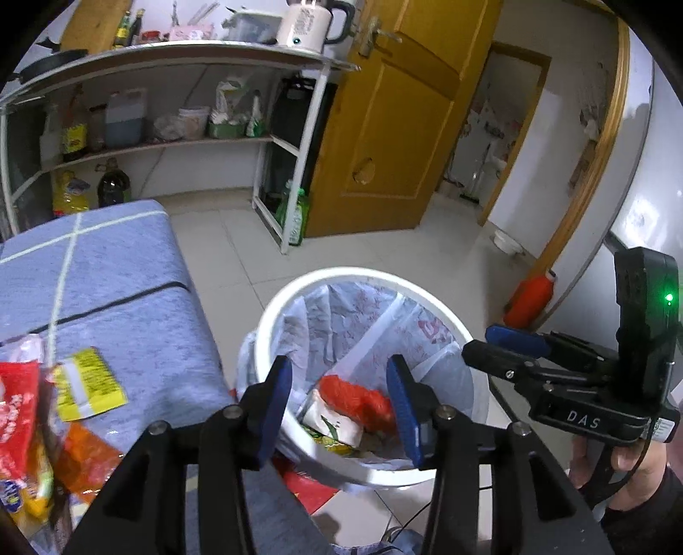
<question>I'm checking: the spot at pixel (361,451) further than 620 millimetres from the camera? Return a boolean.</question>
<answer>False</answer>
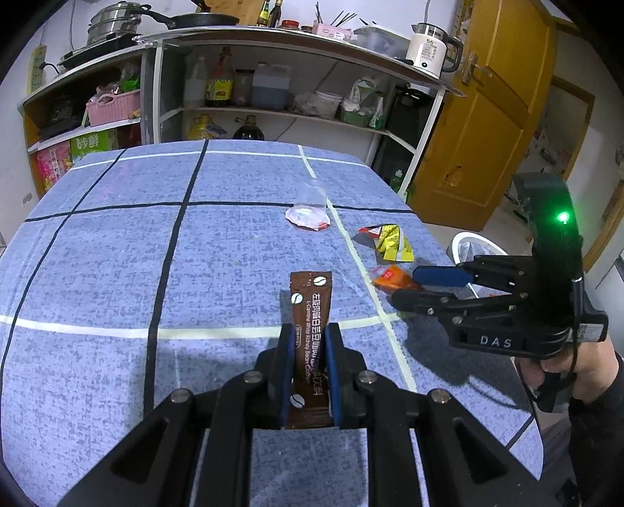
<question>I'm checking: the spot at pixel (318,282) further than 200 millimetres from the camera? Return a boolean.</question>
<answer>False</answer>
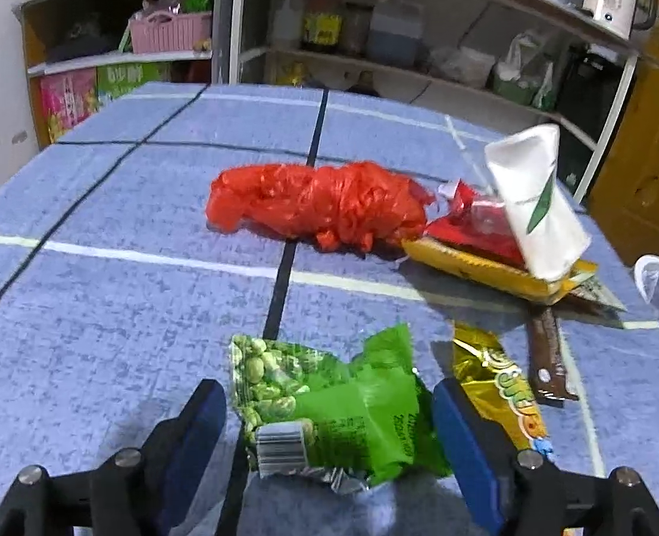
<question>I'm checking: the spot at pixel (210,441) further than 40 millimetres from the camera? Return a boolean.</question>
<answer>True</answer>
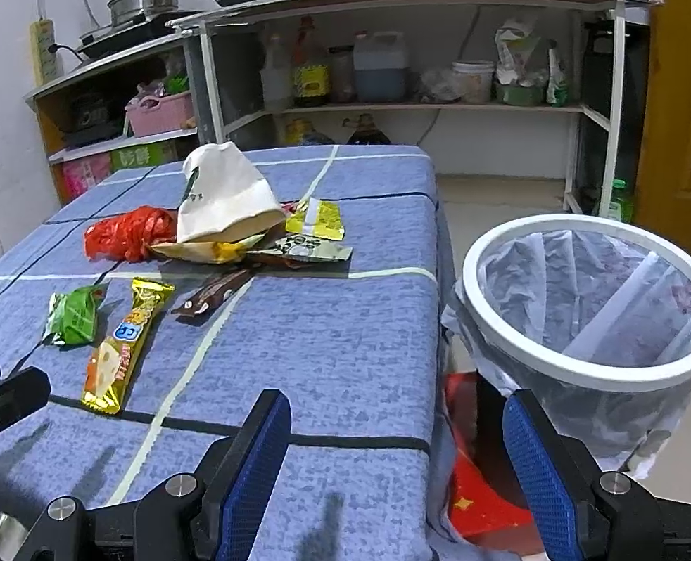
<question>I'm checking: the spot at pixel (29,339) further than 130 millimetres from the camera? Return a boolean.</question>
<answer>True</answer>
